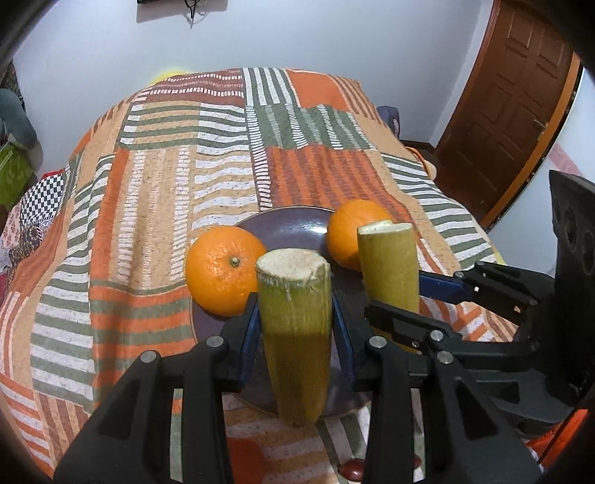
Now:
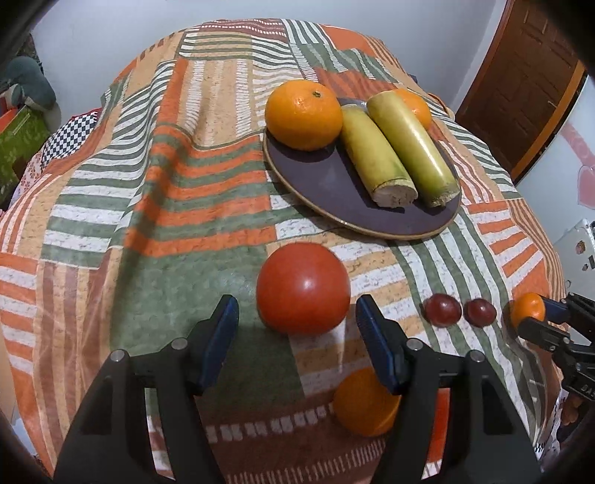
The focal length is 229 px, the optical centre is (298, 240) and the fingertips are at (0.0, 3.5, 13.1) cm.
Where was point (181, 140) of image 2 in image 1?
[115, 300]
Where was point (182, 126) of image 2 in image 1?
[114, 279]
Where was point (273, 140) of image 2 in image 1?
[196, 303]
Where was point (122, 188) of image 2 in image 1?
[80, 335]
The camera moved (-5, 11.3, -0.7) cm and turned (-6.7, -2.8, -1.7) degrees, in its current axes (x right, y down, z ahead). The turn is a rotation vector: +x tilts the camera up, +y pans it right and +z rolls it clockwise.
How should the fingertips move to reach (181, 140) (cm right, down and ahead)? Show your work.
Same point in image 1: (115, 300)
Lens distortion: too large to triangulate
Depth by eye ≈ 16.3 cm
Right of the camera ≈ -9.9 cm
Down from the camera ≈ -8.5 cm
From the fingertips = (right, down, depth) - fingertips = (-9.9, -8.5, 16.3) - (0.0, 3.5, 13.1) = (-9.9, -12.0, 3.2) cm
Between the fingers? no
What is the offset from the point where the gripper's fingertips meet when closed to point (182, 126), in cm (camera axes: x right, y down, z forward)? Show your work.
Same point in image 1: (114, 279)
Lens distortion: too large to triangulate
Depth by eye ≈ 16.7 cm
Right of the camera ≈ -10.4 cm
Down from the camera ≈ -10.2 cm
From the fingertips = (right, down, depth) - fingertips = (-10.4, -10.2, 16.7) - (0.0, 3.5, 13.1) = (-10.4, -13.7, 3.6) cm
Between the fingers? no
